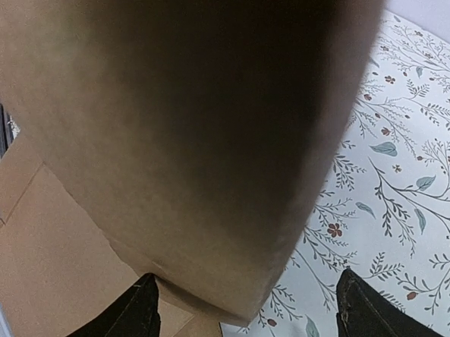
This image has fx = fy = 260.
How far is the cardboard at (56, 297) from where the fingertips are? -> 0.248 metres.
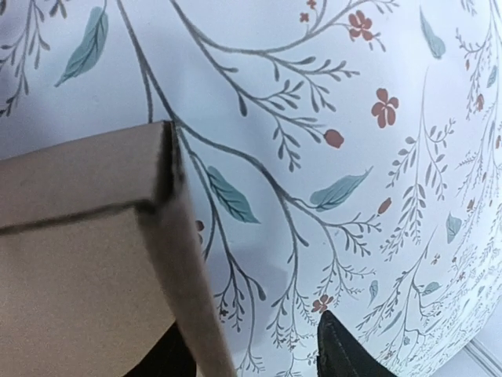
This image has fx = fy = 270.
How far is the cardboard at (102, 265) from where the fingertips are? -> 0.062 metres.
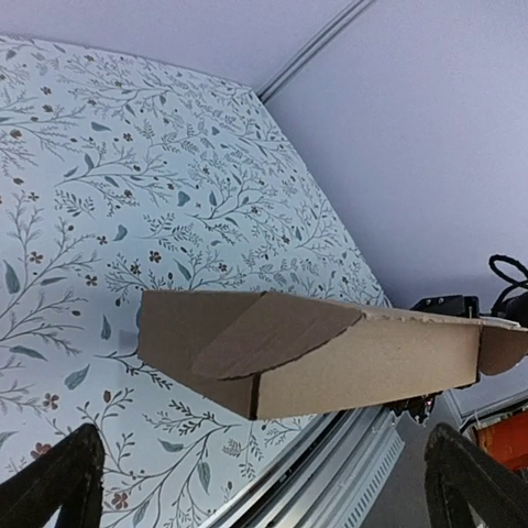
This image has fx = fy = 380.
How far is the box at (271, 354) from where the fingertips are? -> 0.055 metres.
